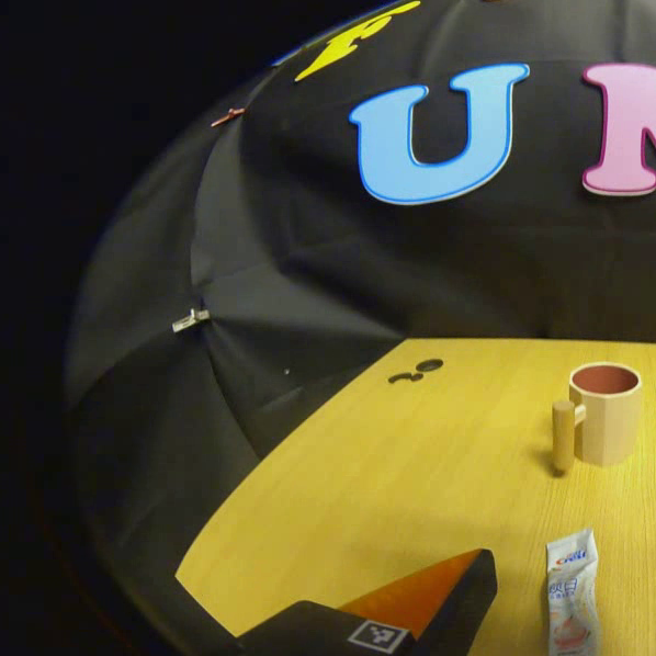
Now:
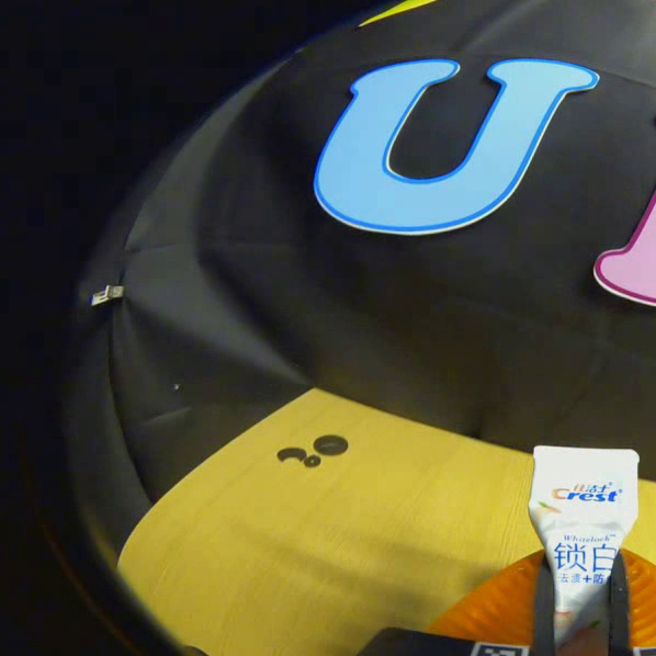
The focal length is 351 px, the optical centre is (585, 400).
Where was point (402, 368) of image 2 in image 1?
[473, 293]
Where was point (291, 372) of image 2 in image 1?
[385, 330]
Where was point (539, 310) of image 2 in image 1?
[558, 222]
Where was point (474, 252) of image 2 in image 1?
[498, 197]
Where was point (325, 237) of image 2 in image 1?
[382, 220]
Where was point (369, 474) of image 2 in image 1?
[460, 376]
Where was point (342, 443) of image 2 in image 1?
[438, 362]
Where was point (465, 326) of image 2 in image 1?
[510, 248]
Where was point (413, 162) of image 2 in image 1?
[432, 153]
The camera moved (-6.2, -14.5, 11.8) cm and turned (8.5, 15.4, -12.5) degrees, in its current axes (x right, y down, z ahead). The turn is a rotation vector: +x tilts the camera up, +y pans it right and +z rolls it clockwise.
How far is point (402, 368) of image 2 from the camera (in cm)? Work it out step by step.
Same point in image 1: (473, 293)
Lens distortion: too large to triangulate
Depth by eye ~ 44.9 cm
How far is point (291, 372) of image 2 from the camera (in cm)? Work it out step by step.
Same point in image 1: (385, 330)
Lens distortion: too large to triangulate
Depth by eye ~ 43.8 cm
